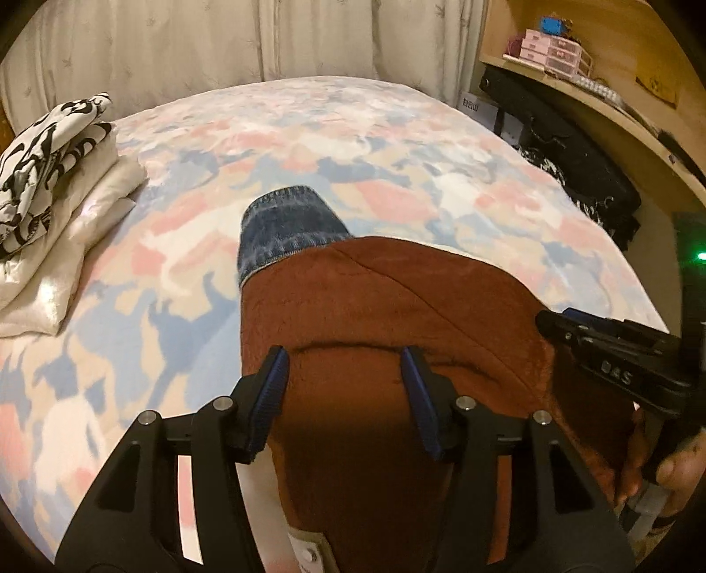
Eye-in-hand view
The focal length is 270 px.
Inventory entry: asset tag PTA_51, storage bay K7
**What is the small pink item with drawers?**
It is a small storage drawer unit.

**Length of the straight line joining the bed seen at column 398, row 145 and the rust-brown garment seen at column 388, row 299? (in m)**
0.413

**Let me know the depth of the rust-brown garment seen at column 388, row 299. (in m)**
0.150

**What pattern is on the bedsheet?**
It has a blotchy pattern of pink, blue, cream and white shapes.

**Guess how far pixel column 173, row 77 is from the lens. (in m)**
0.789

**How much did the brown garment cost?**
Can't tell from the photo.

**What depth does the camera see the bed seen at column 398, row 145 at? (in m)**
0.460

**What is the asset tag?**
The asset tag is PTA_51.

